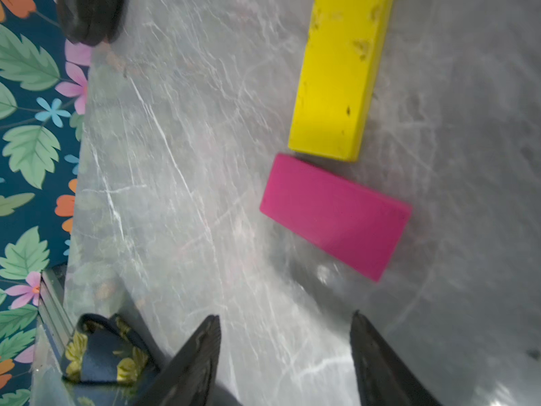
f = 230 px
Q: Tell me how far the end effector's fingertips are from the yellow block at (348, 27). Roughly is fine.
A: Approximately 0.11 m
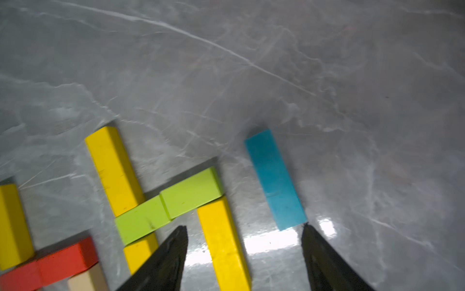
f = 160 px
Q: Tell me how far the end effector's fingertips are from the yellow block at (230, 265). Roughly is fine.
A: Approximately 0.10 m
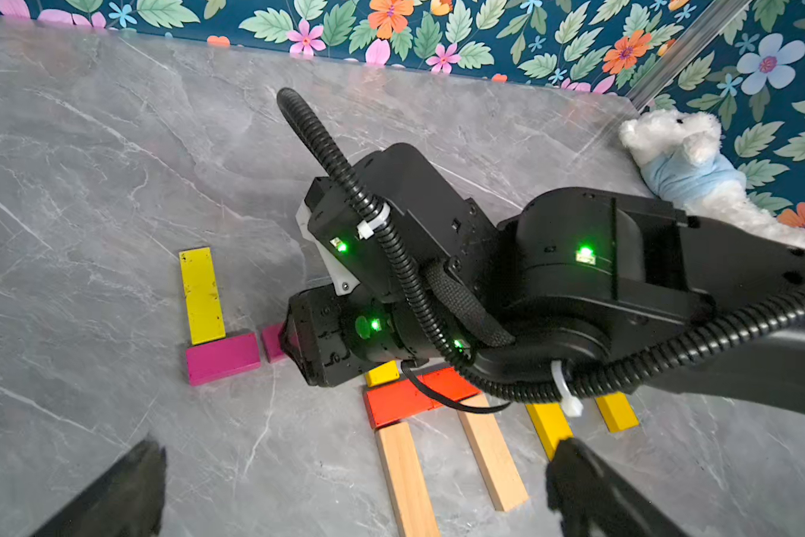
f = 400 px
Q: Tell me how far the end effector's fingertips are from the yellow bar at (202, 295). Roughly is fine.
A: Approximately 0.32 m
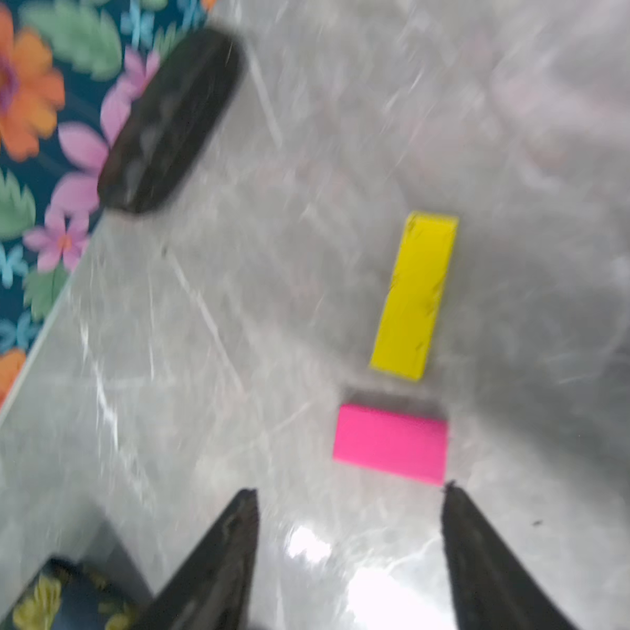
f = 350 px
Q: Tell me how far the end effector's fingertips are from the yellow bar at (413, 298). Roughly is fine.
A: Approximately 0.12 m
